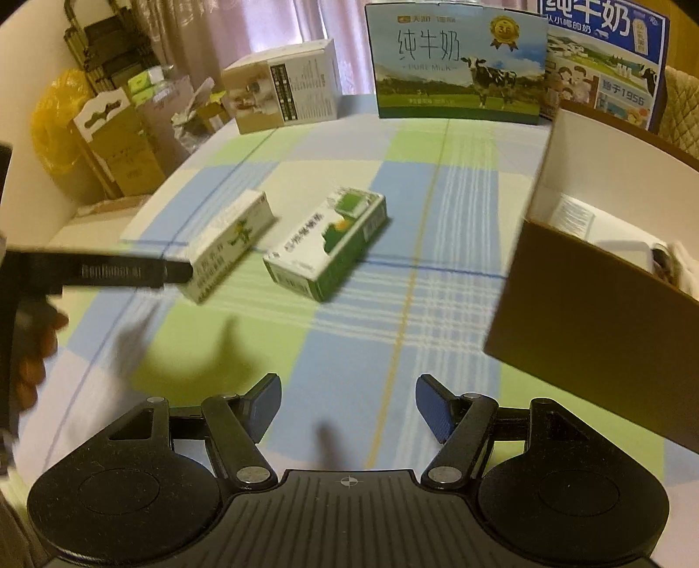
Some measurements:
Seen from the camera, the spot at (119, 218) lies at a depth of 100.4 cm.
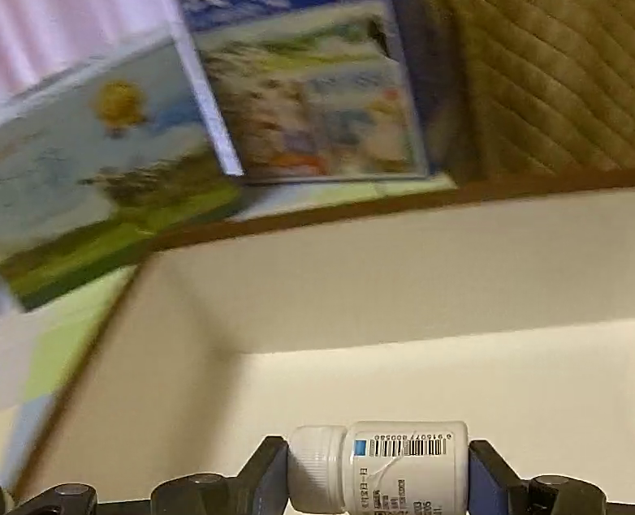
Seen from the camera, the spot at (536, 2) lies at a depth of 60.2 cm.
